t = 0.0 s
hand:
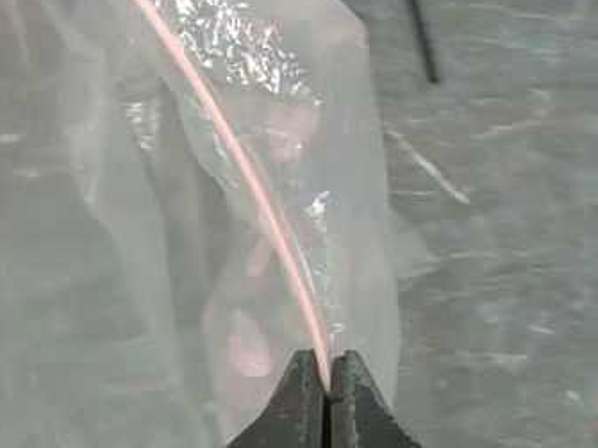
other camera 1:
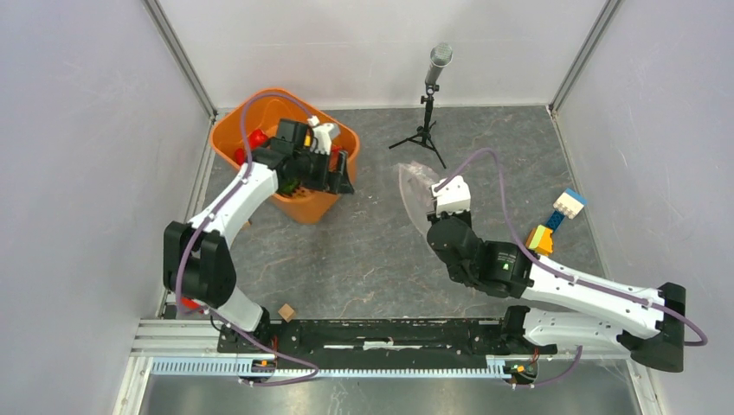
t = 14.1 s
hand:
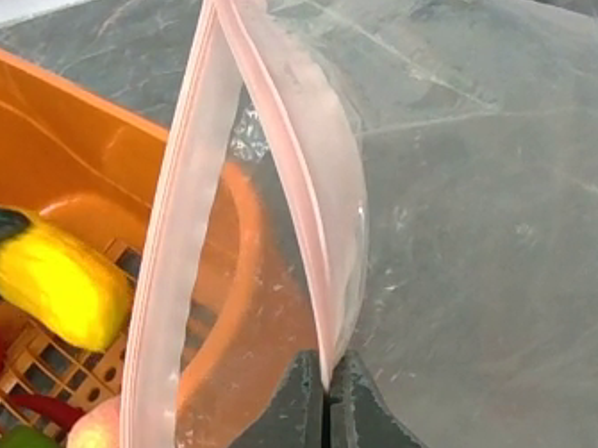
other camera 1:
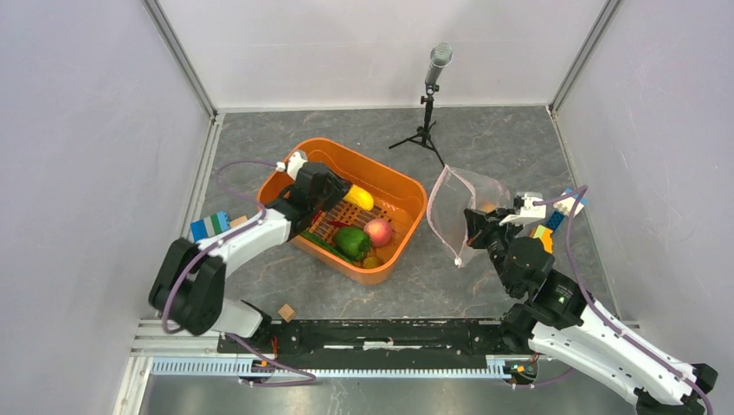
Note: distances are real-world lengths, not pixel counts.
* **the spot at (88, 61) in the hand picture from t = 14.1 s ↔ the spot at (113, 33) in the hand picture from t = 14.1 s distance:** 3.7 cm
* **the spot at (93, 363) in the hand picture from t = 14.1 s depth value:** 49.2 cm
